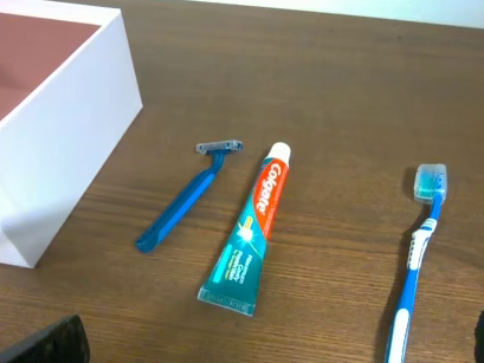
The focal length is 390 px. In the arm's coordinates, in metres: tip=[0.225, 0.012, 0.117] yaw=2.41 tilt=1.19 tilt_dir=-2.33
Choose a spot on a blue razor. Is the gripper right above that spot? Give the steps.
Blue razor: at (217, 149)
Going straight down, the gripper lands: below the image
Offset right in the image ≈ -0.043 m
Offset up in the image ≈ 0.220 m
Image right, in the arm's axes = (cos(yaw), sin(yaw)) = (cos(2.41), sin(2.41)) = (-0.744, 0.668)
Image up, in the arm's axes = (-sin(yaw), cos(yaw)) = (-0.668, -0.744)
Move = offset right × image right + offset up × image up = -0.043 × (-0.744, 0.668) + 0.220 × (-0.668, -0.744) = (-0.115, -0.192) m
New position = tip + move = (0.225, 0.012) + (-0.115, -0.192) = (0.110, -0.180) m
Distance to move = √((-0.115)² + (-0.192)²) = 0.224 m
Lined up (within 0.02 m)? 0.224 ≥ 0.02, so no
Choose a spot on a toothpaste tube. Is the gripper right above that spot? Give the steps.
Toothpaste tube: at (230, 290)
Going straight down, the gripper lands: below the image
Offset right in the image ≈ -0.020 m
Offset up in the image ≈ 0.081 m
Image right, in the arm's axes = (cos(yaw), sin(yaw)) = (cos(2.41), sin(2.41)) = (-0.744, 0.668)
Image up, in the arm's axes = (-sin(yaw), cos(yaw)) = (-0.668, -0.744)
Move = offset right × image right + offset up × image up = -0.020 × (-0.744, 0.668) + 0.081 × (-0.668, -0.744) = (-0.039, -0.074) m
New position = tip + move = (0.225, 0.012) + (-0.039, -0.074) = (0.186, -0.062) m
Distance to move = √((-0.039)² + (-0.074)²) = 0.084 m
Lined up (within 0.02 m)? 0.084 ≥ 0.02, so no
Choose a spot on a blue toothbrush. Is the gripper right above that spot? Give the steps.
Blue toothbrush: at (432, 173)
Going straight down, the gripper lands: below the image
Offset right in the image ≈ 0.134 m
Offset up in the image ≈ 0.188 m
Image right, in the arm's axes = (cos(yaw), sin(yaw)) = (cos(2.41), sin(2.41)) = (-0.744, 0.668)
Image up, in the arm's axes = (-sin(yaw), cos(yaw)) = (-0.668, -0.744)
Move = offset right × image right + offset up × image up = 0.134 × (-0.744, 0.668) + 0.188 × (-0.668, -0.744) = (-0.225, -0.050) m
New position = tip + move = (0.225, 0.012) + (-0.225, -0.050) = (0.000, -0.038) m
Distance to move = √((-0.225)² + (-0.050)²) = 0.230 m
Lined up (within 0.02 m)? 0.230 ≥ 0.02, so no
